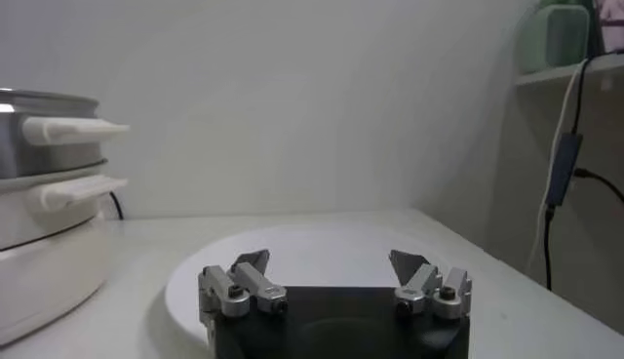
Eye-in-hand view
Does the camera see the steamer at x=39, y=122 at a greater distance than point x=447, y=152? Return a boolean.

False

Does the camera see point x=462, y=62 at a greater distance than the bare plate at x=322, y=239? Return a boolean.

True

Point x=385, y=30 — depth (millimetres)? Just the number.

661

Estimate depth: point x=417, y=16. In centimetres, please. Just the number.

66.2

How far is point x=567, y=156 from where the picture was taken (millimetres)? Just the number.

536

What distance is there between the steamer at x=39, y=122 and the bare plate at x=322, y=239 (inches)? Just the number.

14.4

